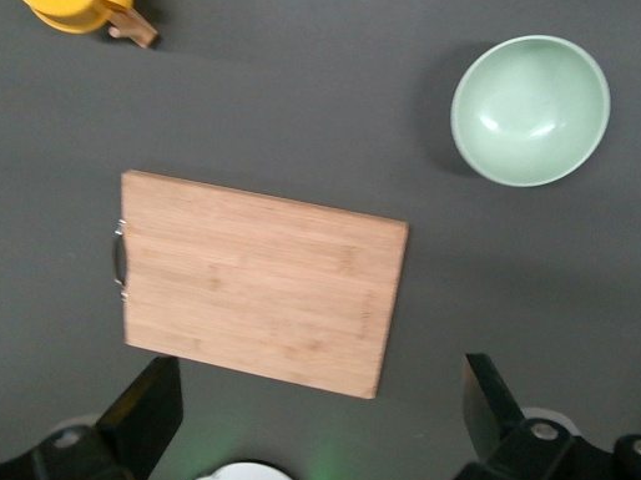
estimated 3D distance, the green bowl at <531, 104> to the cutting board at <248, 282> - 36.9 cm
the cutting board at <248, 282> width, estimated - 32.9 cm
the green bowl at <531, 104> - width - 13.5 cm
